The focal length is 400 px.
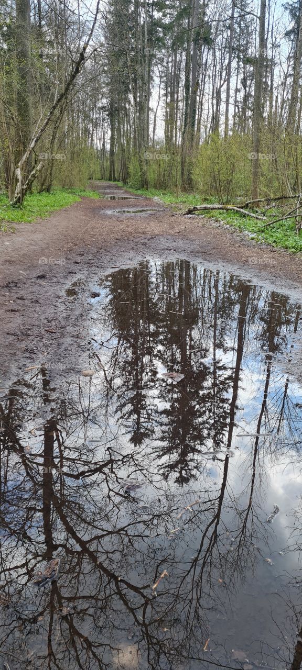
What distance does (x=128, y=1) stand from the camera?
27766 millimetres

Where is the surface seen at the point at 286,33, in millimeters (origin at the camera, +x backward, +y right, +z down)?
(-19969, 6664, -14894)

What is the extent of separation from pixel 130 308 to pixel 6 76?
12910mm

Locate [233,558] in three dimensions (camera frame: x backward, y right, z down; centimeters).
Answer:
(-194, 39, 107)

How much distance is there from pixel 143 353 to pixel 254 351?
117 centimetres

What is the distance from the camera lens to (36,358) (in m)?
3.96

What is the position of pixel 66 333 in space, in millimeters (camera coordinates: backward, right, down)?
(-4637, -964, -15)

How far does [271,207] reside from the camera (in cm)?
1217

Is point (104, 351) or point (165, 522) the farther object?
point (104, 351)

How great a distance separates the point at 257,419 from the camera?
3.09 meters

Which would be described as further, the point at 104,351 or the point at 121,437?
the point at 104,351

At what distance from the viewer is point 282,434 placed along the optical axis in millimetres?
2936

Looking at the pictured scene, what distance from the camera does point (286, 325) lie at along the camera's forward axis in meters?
5.03

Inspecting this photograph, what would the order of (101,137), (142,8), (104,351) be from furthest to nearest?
(101,137), (142,8), (104,351)

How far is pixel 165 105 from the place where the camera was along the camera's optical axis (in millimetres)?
32281

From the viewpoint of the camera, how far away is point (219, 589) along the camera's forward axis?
1780 mm

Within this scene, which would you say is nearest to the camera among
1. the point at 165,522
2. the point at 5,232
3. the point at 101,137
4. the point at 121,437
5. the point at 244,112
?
the point at 165,522

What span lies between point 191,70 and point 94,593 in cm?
3131

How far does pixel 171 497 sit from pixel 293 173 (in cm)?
1198

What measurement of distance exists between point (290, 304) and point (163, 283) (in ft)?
7.07

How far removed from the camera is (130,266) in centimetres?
810

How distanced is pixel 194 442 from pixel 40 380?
152 centimetres

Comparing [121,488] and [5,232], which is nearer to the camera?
[121,488]
